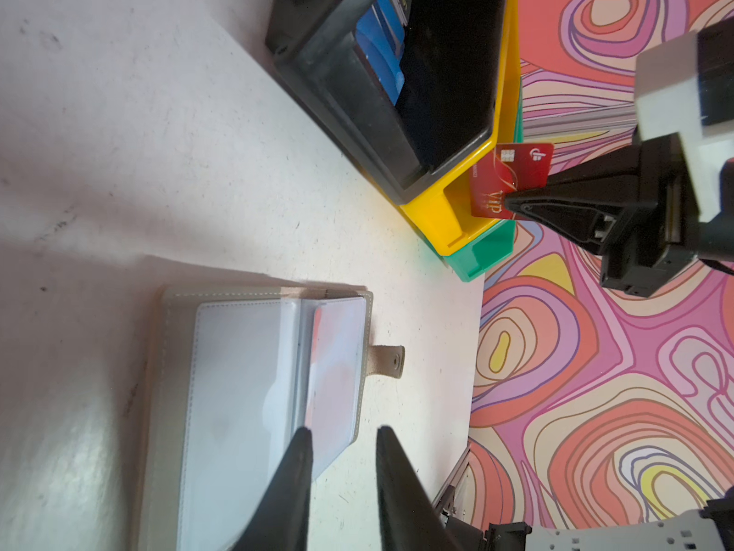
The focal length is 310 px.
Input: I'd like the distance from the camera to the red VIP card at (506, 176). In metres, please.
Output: 0.250
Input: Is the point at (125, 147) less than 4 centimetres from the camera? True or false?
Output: false
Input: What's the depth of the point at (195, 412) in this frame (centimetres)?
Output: 10.7
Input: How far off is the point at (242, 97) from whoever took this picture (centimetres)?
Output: 11.9
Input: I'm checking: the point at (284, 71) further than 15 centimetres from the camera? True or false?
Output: false
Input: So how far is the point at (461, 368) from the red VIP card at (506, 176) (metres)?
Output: 0.407
